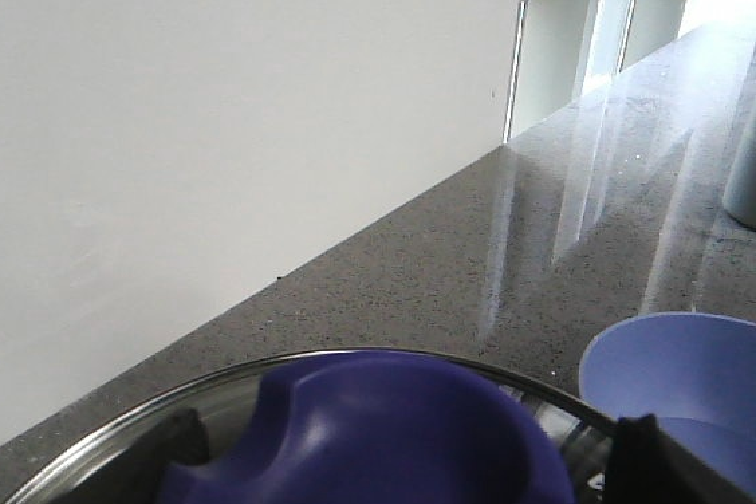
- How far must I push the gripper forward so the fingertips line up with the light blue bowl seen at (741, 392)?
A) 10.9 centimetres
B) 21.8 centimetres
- B
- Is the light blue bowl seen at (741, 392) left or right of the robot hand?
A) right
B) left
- A
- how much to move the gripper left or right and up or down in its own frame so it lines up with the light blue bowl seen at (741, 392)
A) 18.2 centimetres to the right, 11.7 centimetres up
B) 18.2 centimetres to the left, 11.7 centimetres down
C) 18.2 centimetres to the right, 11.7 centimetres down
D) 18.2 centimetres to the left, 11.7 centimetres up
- C
